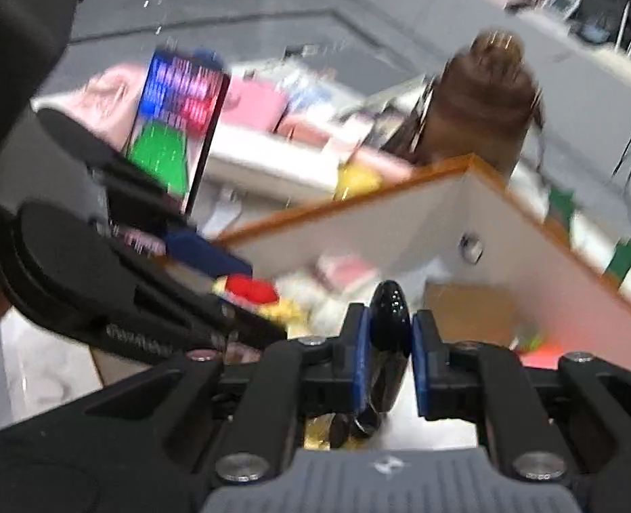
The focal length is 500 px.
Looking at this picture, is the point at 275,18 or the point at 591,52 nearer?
the point at 591,52

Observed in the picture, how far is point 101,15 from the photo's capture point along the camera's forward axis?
5.998ft

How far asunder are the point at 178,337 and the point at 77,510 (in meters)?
0.123

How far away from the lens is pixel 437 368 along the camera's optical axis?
0.101 metres

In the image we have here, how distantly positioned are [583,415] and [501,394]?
15 mm

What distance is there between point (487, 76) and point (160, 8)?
1.910 m

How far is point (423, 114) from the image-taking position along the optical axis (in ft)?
1.657

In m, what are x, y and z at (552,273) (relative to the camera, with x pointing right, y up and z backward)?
(0.166, -0.015, -0.333)

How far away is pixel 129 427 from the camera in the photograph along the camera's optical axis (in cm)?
6.8

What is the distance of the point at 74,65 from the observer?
151.7 centimetres

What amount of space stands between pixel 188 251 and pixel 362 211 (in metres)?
0.133

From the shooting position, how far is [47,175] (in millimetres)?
175

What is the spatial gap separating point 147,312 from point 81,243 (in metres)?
0.033

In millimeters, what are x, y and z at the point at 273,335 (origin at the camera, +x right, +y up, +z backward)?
(-19, -36, -231)

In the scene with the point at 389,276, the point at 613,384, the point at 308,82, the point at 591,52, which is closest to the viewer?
the point at 613,384

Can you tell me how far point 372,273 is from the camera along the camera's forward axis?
14.30 inches

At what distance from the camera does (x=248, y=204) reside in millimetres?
475

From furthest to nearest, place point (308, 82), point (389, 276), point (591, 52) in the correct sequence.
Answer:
point (591, 52) > point (308, 82) > point (389, 276)

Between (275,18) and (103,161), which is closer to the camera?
(103,161)

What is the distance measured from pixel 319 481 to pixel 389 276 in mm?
371

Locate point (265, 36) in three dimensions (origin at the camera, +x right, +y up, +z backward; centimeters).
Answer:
(-20.7, 80.9, -177.5)

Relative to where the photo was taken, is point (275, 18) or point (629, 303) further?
point (275, 18)

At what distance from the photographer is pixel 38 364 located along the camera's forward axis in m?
0.339
